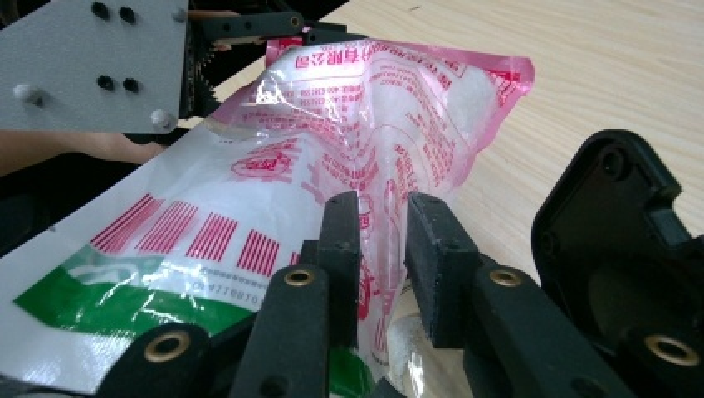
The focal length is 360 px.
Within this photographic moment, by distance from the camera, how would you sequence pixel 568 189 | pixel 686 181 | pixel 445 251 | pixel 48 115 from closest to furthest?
pixel 445 251
pixel 48 115
pixel 568 189
pixel 686 181

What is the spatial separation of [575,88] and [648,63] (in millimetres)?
62

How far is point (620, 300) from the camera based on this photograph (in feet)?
0.337

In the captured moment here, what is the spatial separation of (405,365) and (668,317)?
0.551 feet

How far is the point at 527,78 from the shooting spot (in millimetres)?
180

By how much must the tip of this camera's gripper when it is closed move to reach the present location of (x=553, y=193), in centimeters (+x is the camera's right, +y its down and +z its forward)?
(6.8, -0.9, 2.3)

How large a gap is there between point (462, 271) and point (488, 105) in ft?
0.394

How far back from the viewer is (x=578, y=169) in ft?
0.401

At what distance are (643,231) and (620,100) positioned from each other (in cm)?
26.3

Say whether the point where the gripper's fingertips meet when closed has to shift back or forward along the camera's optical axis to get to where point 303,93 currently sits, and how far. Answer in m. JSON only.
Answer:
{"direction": "forward", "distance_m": 0.058}

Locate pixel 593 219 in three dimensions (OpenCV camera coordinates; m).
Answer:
(0.080, 0.007, 0.118)

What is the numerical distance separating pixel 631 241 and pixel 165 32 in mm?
153

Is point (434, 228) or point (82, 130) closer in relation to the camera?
point (434, 228)

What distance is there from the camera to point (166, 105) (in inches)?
4.70

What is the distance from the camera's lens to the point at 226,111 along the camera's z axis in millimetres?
170

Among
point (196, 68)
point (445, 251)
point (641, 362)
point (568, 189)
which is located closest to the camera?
point (641, 362)

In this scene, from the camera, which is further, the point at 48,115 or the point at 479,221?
the point at 479,221

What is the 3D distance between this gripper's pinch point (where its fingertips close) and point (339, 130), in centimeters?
6.5

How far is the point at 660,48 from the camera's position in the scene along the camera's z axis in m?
0.313

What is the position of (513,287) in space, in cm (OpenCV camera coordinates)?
(3.0, 1.7, 6.7)

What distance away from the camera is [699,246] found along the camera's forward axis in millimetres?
79

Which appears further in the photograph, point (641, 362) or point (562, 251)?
point (562, 251)

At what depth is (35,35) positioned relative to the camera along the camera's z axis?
0.099m

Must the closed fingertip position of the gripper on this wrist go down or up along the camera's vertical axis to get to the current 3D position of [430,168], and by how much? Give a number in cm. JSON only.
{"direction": "up", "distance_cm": 2.0}

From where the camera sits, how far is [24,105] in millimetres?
102

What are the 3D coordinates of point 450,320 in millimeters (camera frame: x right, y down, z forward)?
(22, 27, 79)

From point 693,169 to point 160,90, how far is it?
12.76 inches
